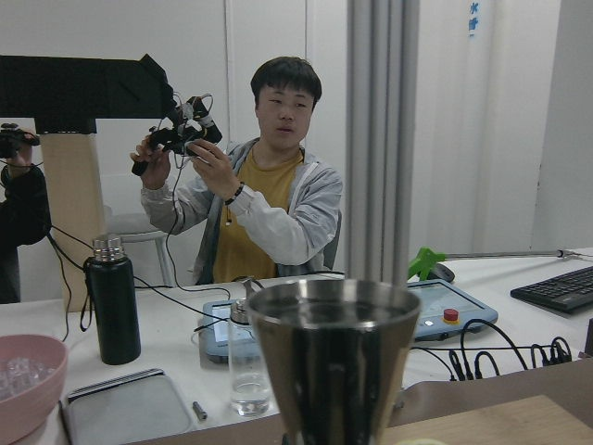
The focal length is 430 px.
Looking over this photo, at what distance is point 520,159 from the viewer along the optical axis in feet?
7.094

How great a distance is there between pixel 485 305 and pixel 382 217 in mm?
628

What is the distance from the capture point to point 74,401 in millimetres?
613

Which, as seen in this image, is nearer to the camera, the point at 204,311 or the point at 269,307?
the point at 269,307

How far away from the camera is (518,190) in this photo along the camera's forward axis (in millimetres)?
2192

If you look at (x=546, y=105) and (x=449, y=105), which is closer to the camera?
(x=546, y=105)

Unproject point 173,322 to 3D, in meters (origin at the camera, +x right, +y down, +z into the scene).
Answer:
(-0.266, 0.210, 0.931)

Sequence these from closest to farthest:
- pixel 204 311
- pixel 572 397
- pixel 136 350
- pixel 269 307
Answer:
pixel 269 307 → pixel 572 397 → pixel 136 350 → pixel 204 311

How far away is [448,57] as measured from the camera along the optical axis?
2.513 m

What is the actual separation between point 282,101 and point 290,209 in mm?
298

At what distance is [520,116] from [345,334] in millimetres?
2382

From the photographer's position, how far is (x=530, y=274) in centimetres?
123.4

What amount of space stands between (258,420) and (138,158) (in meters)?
0.800

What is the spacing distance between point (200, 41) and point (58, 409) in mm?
1935

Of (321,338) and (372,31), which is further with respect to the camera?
(372,31)

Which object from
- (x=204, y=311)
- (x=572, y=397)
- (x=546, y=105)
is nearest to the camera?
(x=572, y=397)

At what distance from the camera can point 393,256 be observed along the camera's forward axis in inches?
17.70

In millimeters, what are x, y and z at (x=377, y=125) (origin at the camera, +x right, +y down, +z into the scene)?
(76, -94, 406)

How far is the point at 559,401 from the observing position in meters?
0.504

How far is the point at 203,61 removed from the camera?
216.6cm

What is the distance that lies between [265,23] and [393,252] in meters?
2.067

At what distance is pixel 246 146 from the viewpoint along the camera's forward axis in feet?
4.523

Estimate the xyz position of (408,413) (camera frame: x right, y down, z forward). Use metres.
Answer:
(0.122, 0.208, 0.474)
